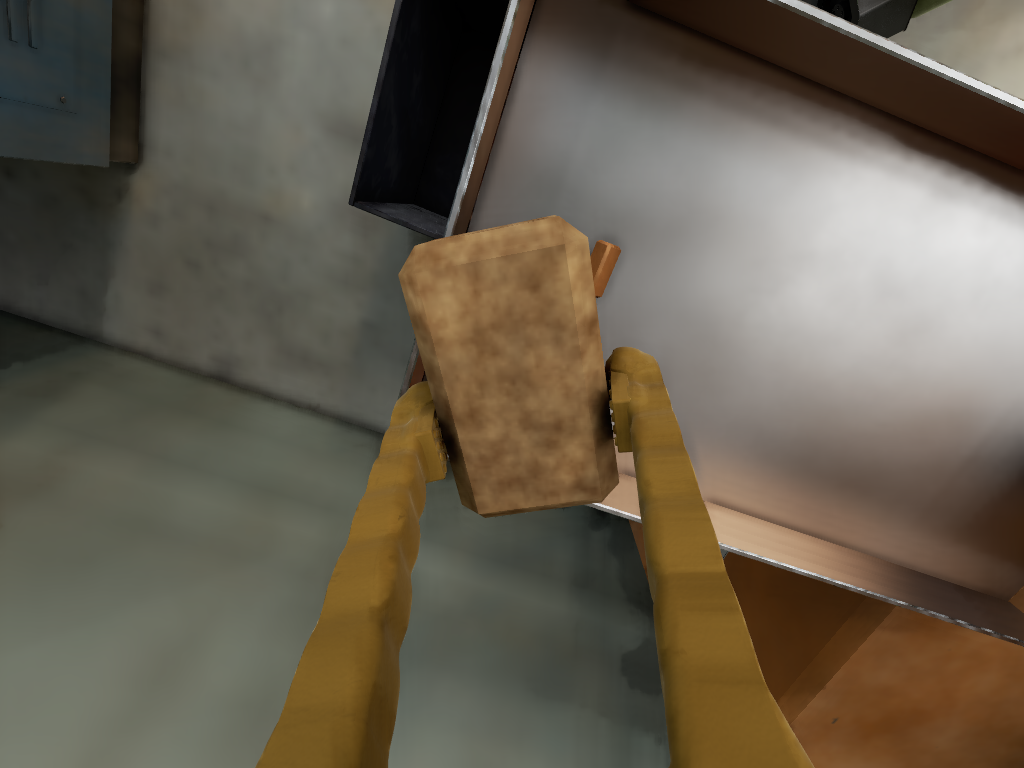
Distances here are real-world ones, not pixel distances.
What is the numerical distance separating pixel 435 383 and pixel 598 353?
51mm

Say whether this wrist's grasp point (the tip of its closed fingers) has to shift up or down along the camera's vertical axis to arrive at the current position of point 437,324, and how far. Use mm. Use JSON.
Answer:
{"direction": "up", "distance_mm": 22}

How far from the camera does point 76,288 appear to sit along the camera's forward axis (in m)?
1.034

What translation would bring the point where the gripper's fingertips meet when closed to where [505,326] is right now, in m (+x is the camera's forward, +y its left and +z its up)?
(-0.043, 0.007, 0.022)

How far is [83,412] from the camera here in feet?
2.807

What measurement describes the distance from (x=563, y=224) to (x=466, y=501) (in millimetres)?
96

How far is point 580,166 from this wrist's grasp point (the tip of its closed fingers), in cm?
13.6

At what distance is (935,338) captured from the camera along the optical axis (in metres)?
0.260

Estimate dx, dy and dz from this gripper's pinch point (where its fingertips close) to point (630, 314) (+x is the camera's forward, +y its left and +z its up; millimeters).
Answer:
(88, -63, 45)

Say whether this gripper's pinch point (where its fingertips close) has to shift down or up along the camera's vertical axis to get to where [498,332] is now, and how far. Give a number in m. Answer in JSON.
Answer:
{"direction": "up", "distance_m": 0.020}

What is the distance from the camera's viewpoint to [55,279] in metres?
1.028

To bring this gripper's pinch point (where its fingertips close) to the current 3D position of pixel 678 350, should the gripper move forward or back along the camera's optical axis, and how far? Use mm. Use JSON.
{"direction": "forward", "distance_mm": 95}

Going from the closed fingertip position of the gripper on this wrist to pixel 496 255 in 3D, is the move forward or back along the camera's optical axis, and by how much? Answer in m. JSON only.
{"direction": "back", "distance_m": 0.050}

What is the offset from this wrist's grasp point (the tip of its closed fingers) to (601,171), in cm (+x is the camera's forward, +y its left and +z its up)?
(6.2, -4.1, 11.6)

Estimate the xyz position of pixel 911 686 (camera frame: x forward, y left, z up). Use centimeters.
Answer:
(39.2, -34.7, -26.3)

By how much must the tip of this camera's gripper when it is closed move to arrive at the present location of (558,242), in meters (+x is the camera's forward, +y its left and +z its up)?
(-0.051, -0.007, 0.043)

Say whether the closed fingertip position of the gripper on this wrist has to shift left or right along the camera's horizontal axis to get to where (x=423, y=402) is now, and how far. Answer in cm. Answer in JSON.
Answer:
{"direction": "left", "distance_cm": 3.7}

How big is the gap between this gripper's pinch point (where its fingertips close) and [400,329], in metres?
0.914

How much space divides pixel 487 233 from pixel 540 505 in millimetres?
88

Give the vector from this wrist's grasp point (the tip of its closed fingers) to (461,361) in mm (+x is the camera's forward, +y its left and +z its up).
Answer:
(-39, 21, 12)
